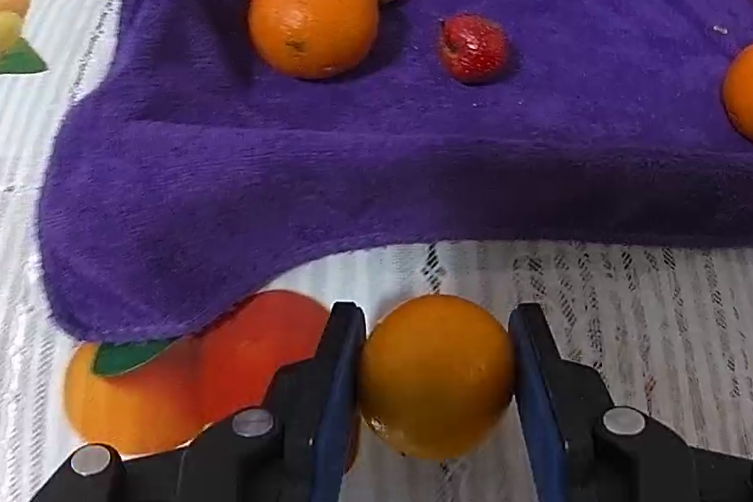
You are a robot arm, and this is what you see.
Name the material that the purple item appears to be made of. Soft, fuzzy fabric, like a towel
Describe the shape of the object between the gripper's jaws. It is round, like a ball.
Would the red berry at (473, 49) go between two walls 1 cm apart? No
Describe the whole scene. A black and blue gripper holds a round orange fruit above a white, textured table covering printed with colourful fruit. Beyond it lies a purple cloth with more orange fruit and a small red berry-like item on it.
